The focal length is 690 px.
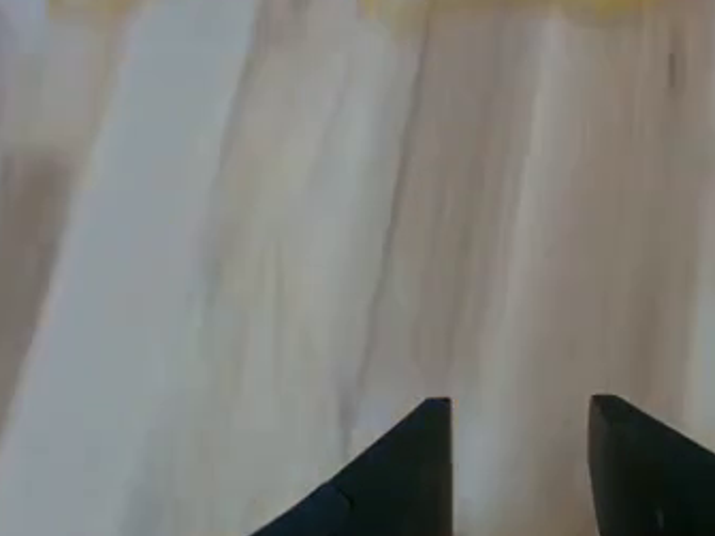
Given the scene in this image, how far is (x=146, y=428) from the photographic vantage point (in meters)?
0.188

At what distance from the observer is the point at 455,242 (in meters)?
0.175

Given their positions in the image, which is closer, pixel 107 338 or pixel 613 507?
pixel 613 507

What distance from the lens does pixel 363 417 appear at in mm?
169

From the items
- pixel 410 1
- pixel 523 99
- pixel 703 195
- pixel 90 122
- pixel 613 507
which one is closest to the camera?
pixel 613 507

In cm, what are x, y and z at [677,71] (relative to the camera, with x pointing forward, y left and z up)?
(16.9, -8.2, 5.1)

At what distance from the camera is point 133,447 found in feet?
0.617

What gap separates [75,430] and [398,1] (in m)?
0.149

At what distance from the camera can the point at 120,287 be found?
205 mm

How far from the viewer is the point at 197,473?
17.9cm

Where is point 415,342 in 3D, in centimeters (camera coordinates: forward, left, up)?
(17.1, -1.5, -1.9)

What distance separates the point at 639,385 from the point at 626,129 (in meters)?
0.065

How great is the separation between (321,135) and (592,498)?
120 millimetres

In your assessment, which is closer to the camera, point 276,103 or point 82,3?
point 276,103

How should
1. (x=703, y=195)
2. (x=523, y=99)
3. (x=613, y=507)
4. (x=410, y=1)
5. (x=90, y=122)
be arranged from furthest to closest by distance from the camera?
(x=90, y=122)
(x=410, y=1)
(x=523, y=99)
(x=703, y=195)
(x=613, y=507)

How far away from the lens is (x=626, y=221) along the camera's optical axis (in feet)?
0.531

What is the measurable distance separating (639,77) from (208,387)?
138mm

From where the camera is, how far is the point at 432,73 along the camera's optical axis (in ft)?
0.634

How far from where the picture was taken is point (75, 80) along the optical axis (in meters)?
0.236

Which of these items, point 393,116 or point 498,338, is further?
point 393,116

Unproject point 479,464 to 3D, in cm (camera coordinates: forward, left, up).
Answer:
(15.6, -2.8, -4.6)

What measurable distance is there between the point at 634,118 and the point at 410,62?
0.064 meters
